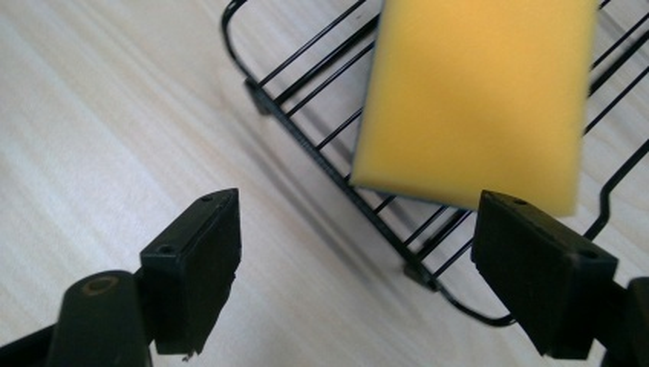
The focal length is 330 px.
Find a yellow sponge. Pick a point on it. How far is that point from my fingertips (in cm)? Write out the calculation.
Where the fingertips would meet: pixel (350, 208), depth ≈ 11.2 cm
Yellow sponge: pixel (472, 126), depth ≈ 10.8 cm
Ahead = object depth - fingertip depth = 10.8 - 11.2 = -0.4 cm
Right of the fingertips ≈ 4.0 cm
Down from the fingertips ≈ -2.7 cm
Total distance = √(ahead² + right² + down²) = √((-0.4)² + 4.0² + (-2.7)²) = 4.8 cm
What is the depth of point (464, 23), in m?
0.110
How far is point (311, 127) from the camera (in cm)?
16.8
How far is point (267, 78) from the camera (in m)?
0.168
